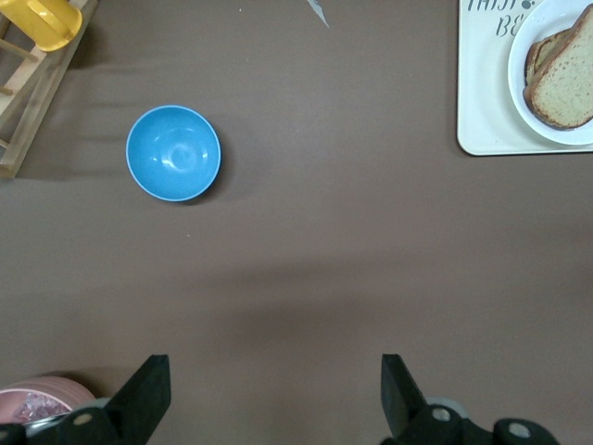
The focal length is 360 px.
**Along the viewing direction, how far away is the spot at pixel (22,239)?**
around 572 mm

**How far off is the spot at pixel (88,93) from whoever took this picture?**
around 547 mm

**How far is the spot at pixel (573,246) from where the picture was taken?**
around 582 mm

**distance from camera to the spot at pixel (94,119)?**
around 552 mm

**the depth at the spot at pixel (255,157)?**
around 562 mm

**For this image, determine the depth of the spot at pixel (440,396).**
around 613 mm

